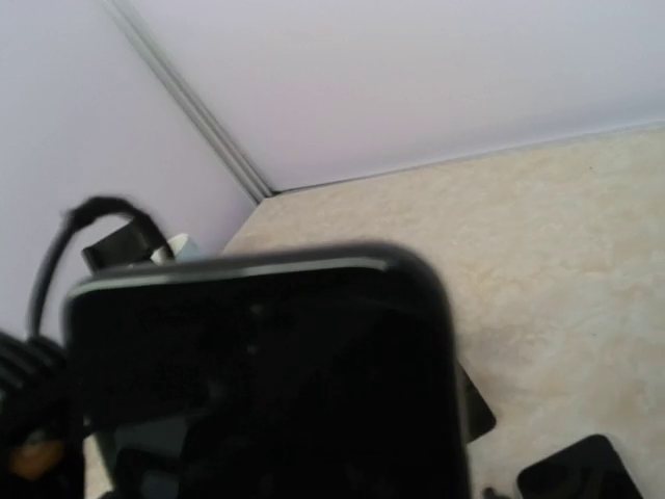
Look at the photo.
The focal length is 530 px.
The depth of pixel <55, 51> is 776 millimeters.
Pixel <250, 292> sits 82 millimeters from the camera.
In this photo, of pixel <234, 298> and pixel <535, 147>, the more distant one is pixel <535, 147>.
